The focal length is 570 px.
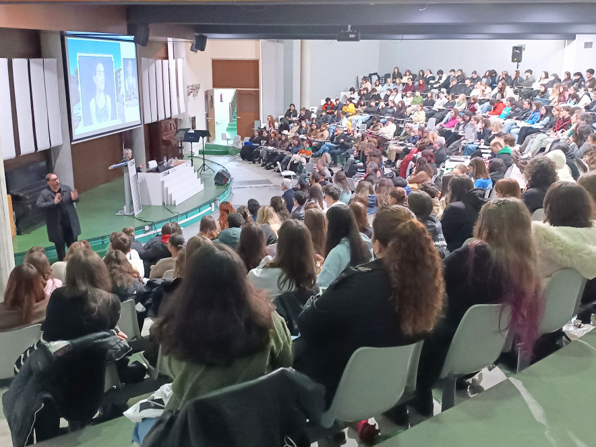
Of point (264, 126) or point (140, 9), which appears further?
point (264, 126)

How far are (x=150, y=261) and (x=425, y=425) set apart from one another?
10.8 ft

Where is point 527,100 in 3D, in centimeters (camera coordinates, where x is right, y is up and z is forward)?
(543, 292, 1346)

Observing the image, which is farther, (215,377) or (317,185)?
(317,185)

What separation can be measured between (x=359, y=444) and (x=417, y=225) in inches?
42.9

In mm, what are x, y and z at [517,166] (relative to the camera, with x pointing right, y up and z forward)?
(2673, 698, 6933)

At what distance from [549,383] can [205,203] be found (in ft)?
26.2

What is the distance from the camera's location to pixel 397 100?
1750 centimetres

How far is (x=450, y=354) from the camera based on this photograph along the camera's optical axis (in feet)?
8.44

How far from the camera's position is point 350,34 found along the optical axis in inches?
419

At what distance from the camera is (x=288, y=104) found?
2018cm

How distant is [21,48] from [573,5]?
315 inches

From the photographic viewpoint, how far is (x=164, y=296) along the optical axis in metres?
3.03

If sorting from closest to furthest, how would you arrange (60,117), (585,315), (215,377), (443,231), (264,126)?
1. (215,377)
2. (585,315)
3. (443,231)
4. (60,117)
5. (264,126)

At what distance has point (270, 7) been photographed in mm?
9152

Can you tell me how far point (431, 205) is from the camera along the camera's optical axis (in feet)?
13.0

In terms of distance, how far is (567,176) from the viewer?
219 inches

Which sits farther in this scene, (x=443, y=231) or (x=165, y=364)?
(x=443, y=231)

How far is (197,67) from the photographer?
1794 centimetres

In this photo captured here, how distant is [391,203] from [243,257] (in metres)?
1.88

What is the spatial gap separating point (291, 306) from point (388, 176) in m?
6.57

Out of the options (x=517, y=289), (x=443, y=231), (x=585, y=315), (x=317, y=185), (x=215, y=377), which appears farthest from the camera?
(x=317, y=185)

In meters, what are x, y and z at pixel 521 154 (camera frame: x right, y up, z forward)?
(3.91, 1.20, 9.96)
